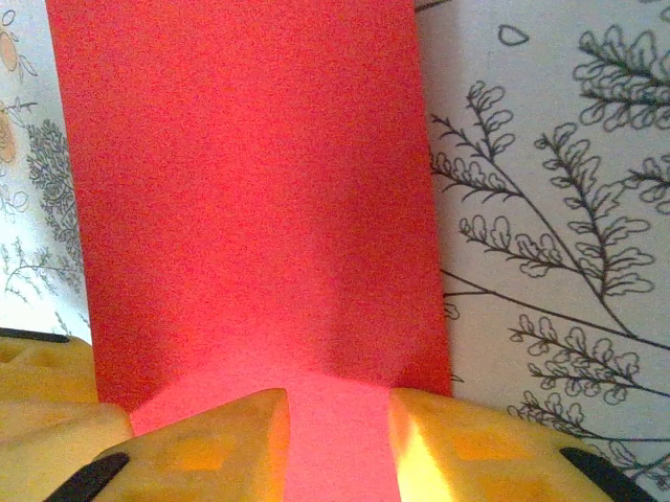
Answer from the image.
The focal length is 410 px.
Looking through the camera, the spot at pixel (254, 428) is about 7.1 centimetres away.
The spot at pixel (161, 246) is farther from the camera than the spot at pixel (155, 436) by 4.4 centimetres.
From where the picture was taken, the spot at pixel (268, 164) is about 8.5 centimetres away.
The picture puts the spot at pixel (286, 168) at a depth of 8.3 centimetres.
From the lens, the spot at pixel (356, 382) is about 9.1 centimetres away.
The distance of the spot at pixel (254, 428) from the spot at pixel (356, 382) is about 2.8 centimetres.
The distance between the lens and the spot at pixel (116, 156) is 11.1 centimetres.
